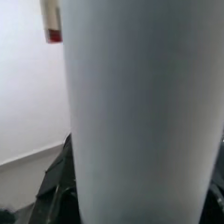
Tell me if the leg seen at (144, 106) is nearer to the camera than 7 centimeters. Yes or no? Yes.
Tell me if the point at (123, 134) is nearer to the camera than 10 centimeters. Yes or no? Yes.
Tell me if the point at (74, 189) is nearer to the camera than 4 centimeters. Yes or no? No.
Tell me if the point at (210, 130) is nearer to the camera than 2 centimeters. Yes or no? No.
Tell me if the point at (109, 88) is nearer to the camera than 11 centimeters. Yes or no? Yes.
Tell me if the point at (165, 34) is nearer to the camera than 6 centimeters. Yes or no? Yes.
